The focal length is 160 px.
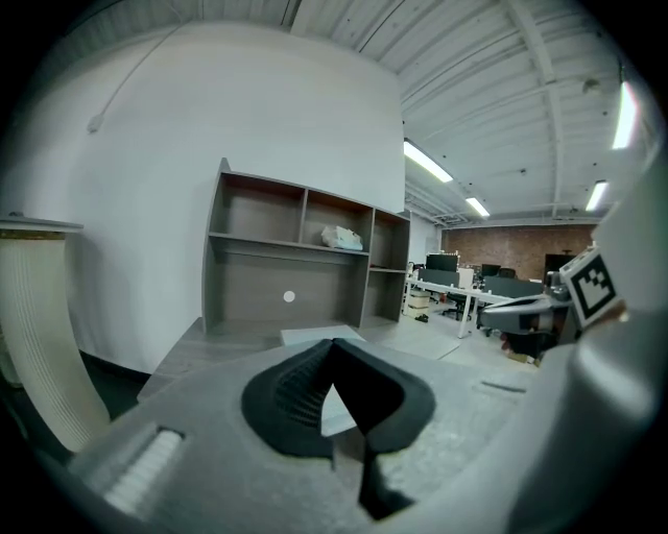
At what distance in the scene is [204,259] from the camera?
0.409m

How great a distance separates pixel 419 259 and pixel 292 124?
15.473 ft

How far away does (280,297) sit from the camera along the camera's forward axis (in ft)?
2.112

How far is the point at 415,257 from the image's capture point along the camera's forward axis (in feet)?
14.239

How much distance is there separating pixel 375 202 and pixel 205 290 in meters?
0.858

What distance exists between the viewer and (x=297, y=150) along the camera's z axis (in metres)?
0.623

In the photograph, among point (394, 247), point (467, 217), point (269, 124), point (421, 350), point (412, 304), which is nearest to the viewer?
point (421, 350)

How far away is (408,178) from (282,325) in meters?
3.440

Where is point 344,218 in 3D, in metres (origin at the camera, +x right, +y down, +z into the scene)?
(0.055, -0.218, 0.741)

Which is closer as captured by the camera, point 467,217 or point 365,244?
point 365,244

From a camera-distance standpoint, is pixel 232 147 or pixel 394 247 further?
pixel 394 247

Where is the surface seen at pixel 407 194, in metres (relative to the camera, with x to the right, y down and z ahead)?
(1.772, -1.663, 3.408)

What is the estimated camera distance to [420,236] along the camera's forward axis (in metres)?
4.349

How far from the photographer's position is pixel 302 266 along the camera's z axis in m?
0.672

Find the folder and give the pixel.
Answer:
(312,337)

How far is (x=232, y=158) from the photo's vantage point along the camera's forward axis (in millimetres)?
515

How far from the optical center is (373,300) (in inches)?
33.38

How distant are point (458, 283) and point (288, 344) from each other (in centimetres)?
266.3
